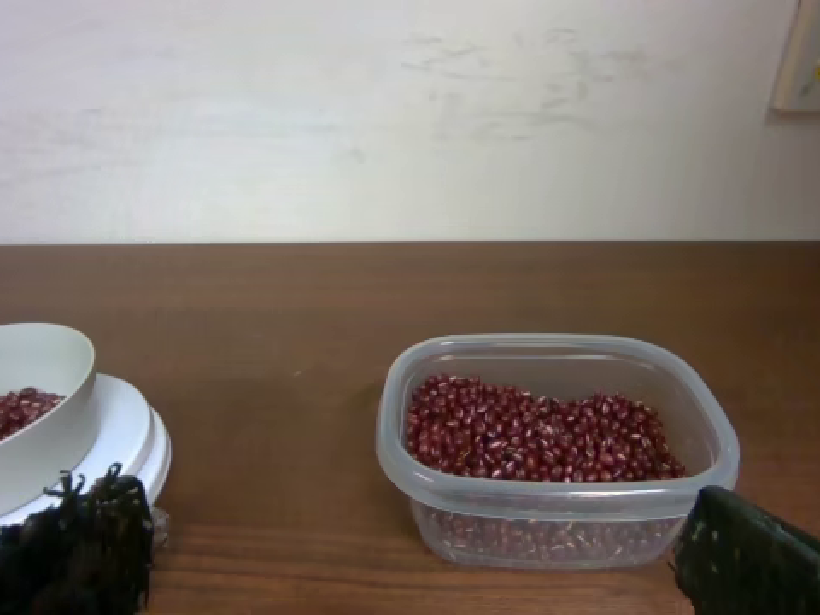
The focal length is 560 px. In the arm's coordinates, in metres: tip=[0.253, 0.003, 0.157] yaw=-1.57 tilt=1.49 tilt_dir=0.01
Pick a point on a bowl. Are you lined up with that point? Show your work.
Bowl: pixel (506, 523)
Where the gripper would land if it went straight down: below the picture
Offset right in the picture ≈ 0.032 m
Offset up in the picture ≈ 0.099 m
Picture right, in the arm's axes = (cos(yaw), sin(yaw)) = (cos(-1.57), sin(-1.57)) = (0.001, -1.000)
Picture up, in the arm's axes = (-sin(yaw), cos(yaw)) = (1.000, 0.001)
Move = offset right × picture right + offset up × picture up = 0.032 × (0.001, -1.000) + 0.099 × (1.000, 0.001) = (0.099, -0.032) m
Target = tip + move = (0.253, 0.003) + (0.099, -0.032) = (0.352, -0.029) m
Distance to move = √(0.099² + (-0.032)²) = 0.104 m
Lined up (within 0.02 m)? 0.104 ≥ 0.02, so no
